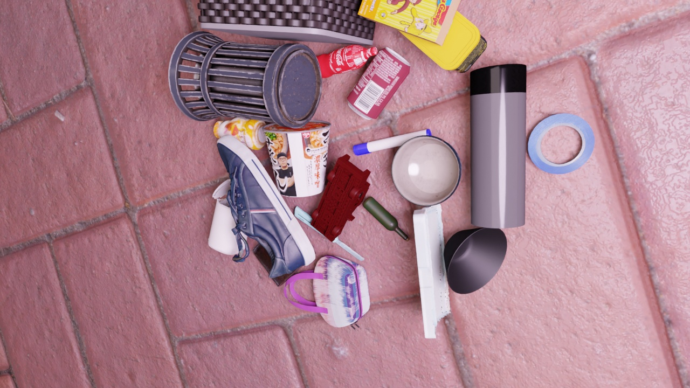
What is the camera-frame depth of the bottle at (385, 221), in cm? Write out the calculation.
Opposite edges: (364, 199), (408, 240)
True span parallel to the image plane ≈ 10.8 cm
Apparent span = √((408 − 364)² + (240 − 199)²) = 60 px
Focal length ≈ 490 px
Depth = focal length × true span / apparent span = 490 × 10.8 / 60 = 88.2 cm
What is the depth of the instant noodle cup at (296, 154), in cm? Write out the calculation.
Opposite edges: (309, 121), (309, 196)
True span parallel to the image plane ≈ 13.7 cm
Apparent span = 196 − 121 = 75 px
Depth = focal length × true span / apparent span = 490 × 13.7 / 75 = 89.5 cm
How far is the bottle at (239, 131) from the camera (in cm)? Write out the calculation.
Opposite edges: (213, 127), (265, 137)
True span parallel to the image plane ≈ 10.5 cm
Apparent span = √((265 − 213)² + (137 − 127)²) = 53 px
Depth = focal length × true span / apparent span = 490 × 10.5 / 53 = 97.1 cm
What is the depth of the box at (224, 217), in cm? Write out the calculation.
Opposite edges: (224, 181), (232, 255)
True span parallel to the image plane ≈ 15.3 cm
Apparent span = √((232 − 224)² + (255 − 181)²) = 74 px
Depth = focal length × true span / apparent span = 490 × 15.3 / 74 = 101.3 cm
